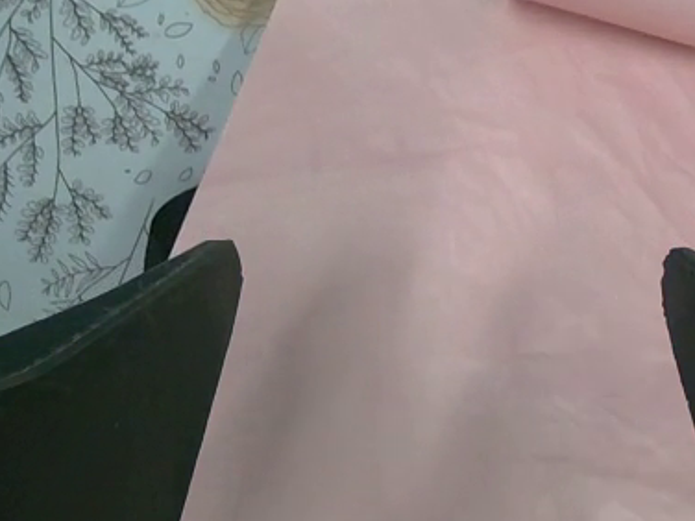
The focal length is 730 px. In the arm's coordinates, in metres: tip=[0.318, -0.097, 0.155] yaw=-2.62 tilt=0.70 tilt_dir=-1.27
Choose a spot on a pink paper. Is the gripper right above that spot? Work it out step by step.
Pink paper: pixel (459, 176)
Going straight down, the gripper lands at: (391, 155)
Error right in the picture ≈ 0.025 m
Error up in the picture ≈ -0.009 m
Picture right, in the arm's axes = (cos(yaw), sin(yaw)) = (cos(-2.62), sin(-2.62)) = (-0.867, -0.498)
Picture up, in the arm's axes = (-sin(yaw), cos(yaw)) = (0.498, -0.867)
Move = error right × picture right + error up × picture up = 0.025 × (-0.867, -0.498) + (-0.009) × (0.498, -0.867) = (-0.026, -0.005) m
New position = tip + move = (0.318, -0.097) + (-0.026, -0.005) = (0.292, -0.102) m
Distance to move = √((-0.026)² + (-0.005)²) = 0.026 m
Lined up (within 0.02 m)? 0.026 ≥ 0.02, so no
